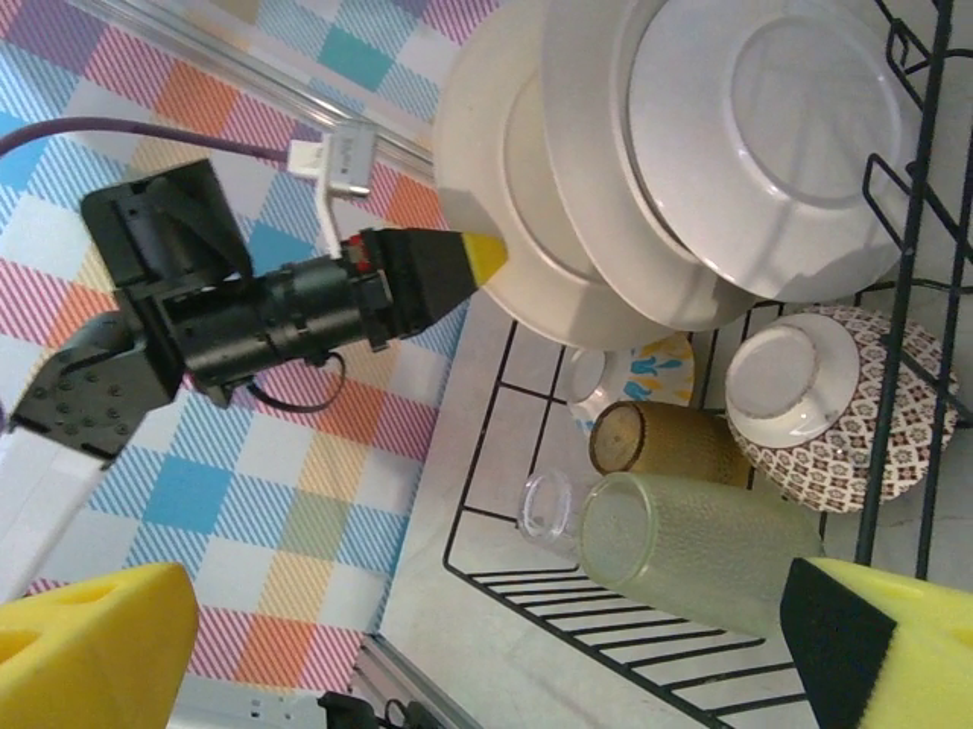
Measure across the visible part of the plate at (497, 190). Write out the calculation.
Real size ≈ 20.2 cm
Edge pixels: (469, 41), (585, 348)
Size in pixels = √((585 − 469)² + (348 − 41)²) = 328 px
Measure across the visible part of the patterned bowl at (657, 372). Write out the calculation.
Real size ≈ 9.6 cm
Edge pixels: (567, 395), (694, 370)
Size in pixels = √((694 − 567)² + (395 − 370)²) = 129 px
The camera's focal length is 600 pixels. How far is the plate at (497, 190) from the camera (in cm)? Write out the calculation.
Depth = focal length × real size ÷ size in pixels = 600 × 20.2 ÷ 328 = 37.0 cm
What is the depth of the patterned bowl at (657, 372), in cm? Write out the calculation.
Depth = focal length × real size ÷ size in pixels = 600 × 9.6 ÷ 129 = 44.7 cm
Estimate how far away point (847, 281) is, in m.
0.334
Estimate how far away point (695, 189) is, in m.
0.327
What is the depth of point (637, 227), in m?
0.331
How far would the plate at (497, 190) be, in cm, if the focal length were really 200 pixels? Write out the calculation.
Depth = focal length × real size ÷ size in pixels = 200 × 20.2 ÷ 328 = 12.3 cm
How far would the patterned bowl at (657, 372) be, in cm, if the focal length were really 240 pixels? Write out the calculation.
Depth = focal length × real size ÷ size in pixels = 240 × 9.6 ÷ 129 = 17.9 cm
